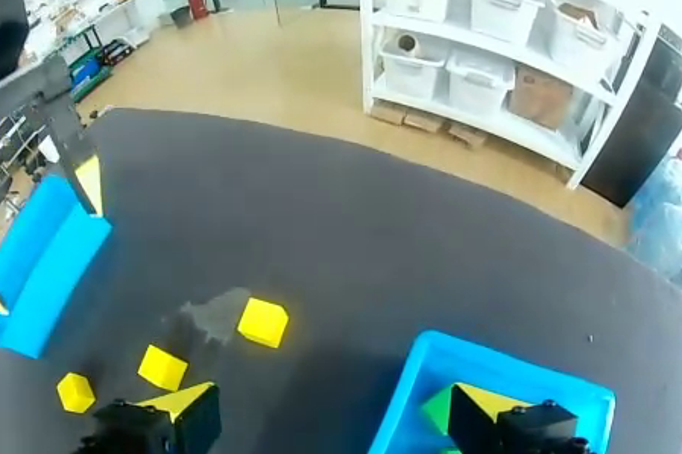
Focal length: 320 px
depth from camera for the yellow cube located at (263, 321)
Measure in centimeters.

25.2 centimeters

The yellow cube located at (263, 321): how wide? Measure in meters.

0.037 meters

